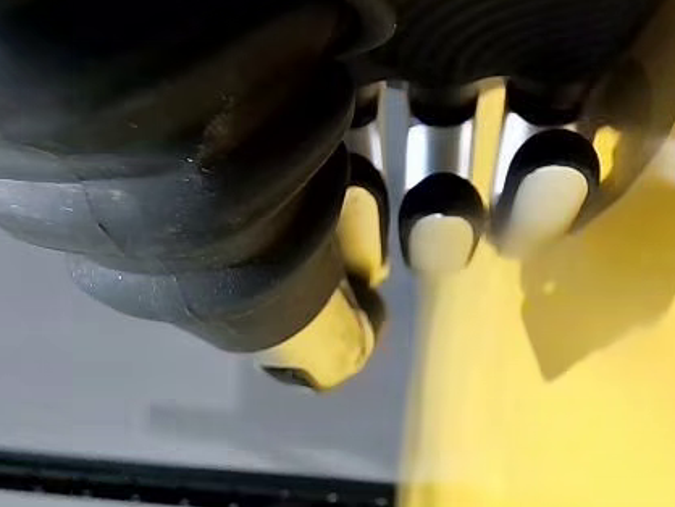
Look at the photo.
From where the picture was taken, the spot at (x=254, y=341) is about 4 inches away.
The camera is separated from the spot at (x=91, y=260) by 3 inches.
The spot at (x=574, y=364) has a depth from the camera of 5 inches.
